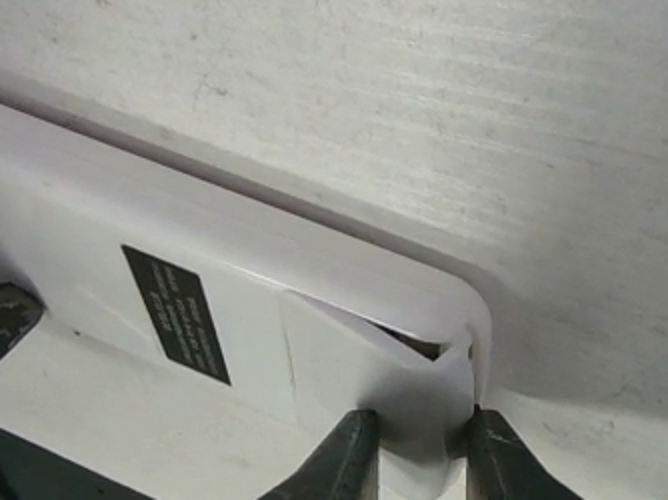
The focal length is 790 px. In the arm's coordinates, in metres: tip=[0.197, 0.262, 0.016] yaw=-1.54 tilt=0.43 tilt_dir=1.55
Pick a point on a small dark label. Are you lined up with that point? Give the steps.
Small dark label: at (171, 291)
Where the gripper would land: (420, 422)
Offset right in the picture ≈ -0.051 m
Offset up in the picture ≈ 0.017 m
Picture right, in the arm's axes = (cos(yaw), sin(yaw)) = (cos(-1.54), sin(-1.54)) = (0.031, -1.000)
Picture up, in the arm's axes = (-sin(yaw), cos(yaw)) = (1.000, 0.031)
Move = offset right · picture right + offset up · picture up = -0.051 · (0.031, -1.000) + 0.017 · (1.000, 0.031) = (0.015, 0.052) m
Target = tip + move = (0.197, 0.262) + (0.015, 0.052) = (0.212, 0.314) m
Distance to move = √(0.015² + 0.052²) = 0.054 m
Lined up (within 0.02 m)? 0.054 ≥ 0.02, so no
